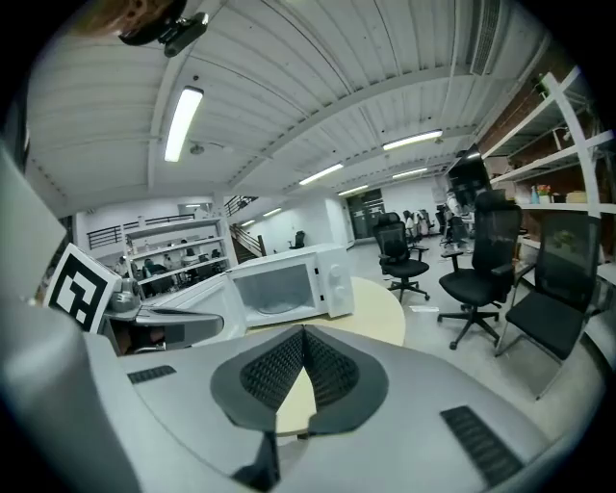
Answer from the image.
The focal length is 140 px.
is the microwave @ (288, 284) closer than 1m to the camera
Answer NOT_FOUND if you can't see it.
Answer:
Yes.
